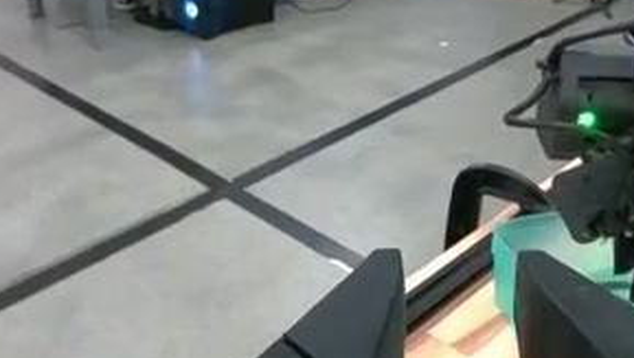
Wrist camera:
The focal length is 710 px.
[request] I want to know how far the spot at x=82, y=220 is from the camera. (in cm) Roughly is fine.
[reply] It's roughly 215 cm from the lens.
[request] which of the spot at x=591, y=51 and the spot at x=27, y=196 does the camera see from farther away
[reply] I think the spot at x=27, y=196.
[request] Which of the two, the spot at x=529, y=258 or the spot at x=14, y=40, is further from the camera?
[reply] The spot at x=14, y=40, by depth.
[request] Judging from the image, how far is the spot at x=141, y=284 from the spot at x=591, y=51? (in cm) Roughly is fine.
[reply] My estimate is 162 cm.
